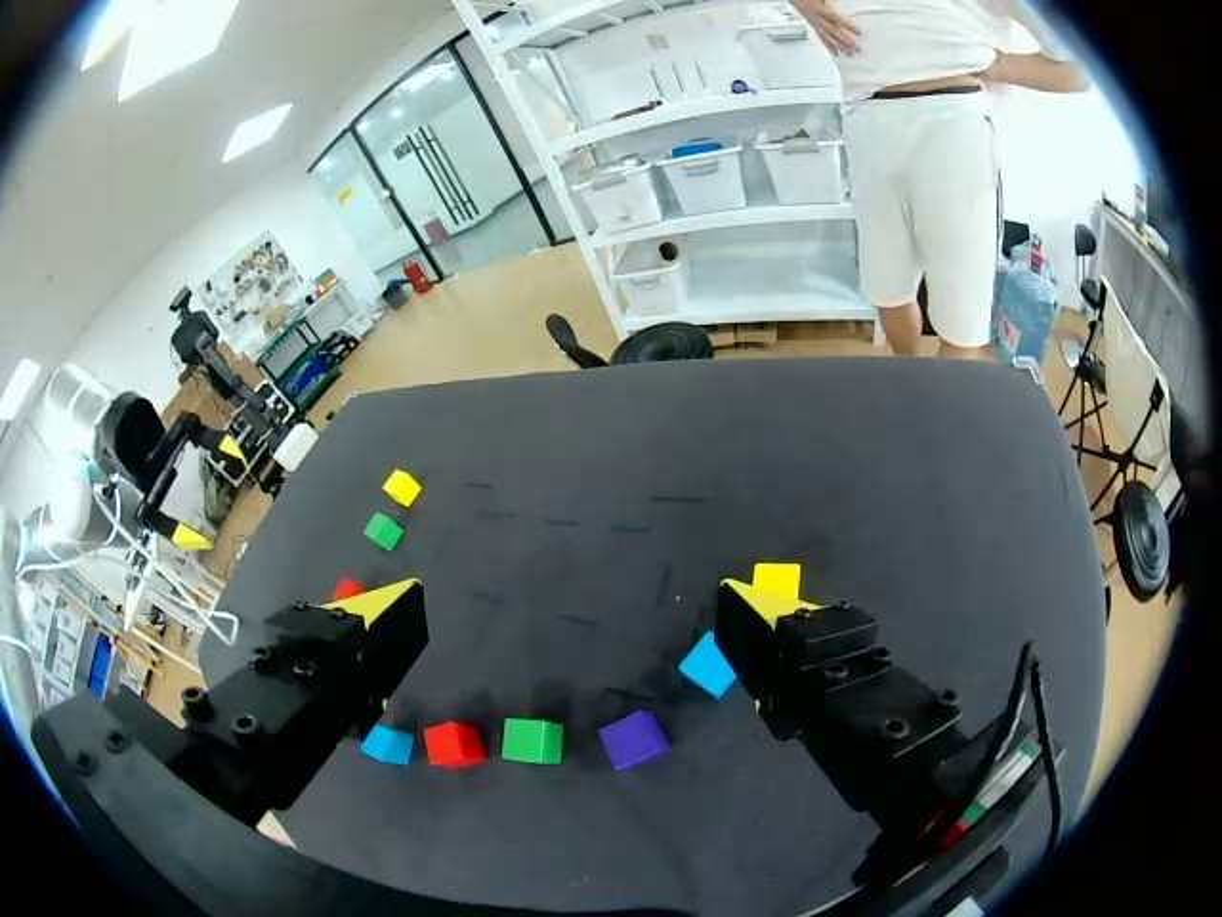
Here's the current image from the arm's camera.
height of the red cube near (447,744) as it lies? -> 0.031 m.
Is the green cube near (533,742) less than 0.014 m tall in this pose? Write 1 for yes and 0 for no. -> 0
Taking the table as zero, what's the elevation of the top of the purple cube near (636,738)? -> 0.033 m.
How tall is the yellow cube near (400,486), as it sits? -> 0.028 m.
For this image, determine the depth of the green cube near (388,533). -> 0.409 m.
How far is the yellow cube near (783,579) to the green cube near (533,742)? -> 0.186 m.
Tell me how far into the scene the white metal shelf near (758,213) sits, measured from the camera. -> 1.095 m.
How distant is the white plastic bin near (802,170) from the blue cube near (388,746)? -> 1.559 m.
